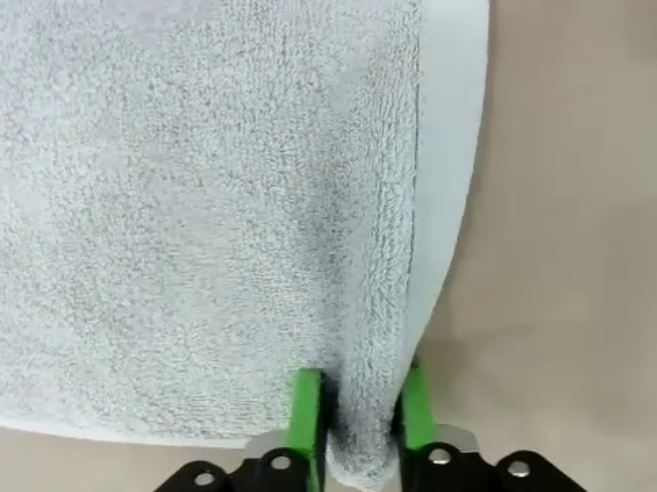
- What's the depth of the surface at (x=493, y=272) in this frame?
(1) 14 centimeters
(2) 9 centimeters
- (1) 14 centimeters
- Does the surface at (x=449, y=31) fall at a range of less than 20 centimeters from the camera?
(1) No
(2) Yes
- (2) Yes
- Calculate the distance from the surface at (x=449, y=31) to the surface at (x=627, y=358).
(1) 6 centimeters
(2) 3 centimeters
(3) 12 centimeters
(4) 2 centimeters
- (3) 12 centimeters
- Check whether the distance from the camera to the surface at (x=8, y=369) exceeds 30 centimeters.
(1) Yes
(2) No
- (2) No
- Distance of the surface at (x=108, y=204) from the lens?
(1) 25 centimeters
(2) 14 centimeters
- (2) 14 centimeters
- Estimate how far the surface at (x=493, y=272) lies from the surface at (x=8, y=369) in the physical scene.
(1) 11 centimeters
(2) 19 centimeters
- (2) 19 centimeters
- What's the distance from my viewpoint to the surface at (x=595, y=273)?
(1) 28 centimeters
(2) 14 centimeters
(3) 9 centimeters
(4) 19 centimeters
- (2) 14 centimeters
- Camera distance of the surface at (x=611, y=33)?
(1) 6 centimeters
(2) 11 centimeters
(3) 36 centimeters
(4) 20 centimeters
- (2) 11 centimeters
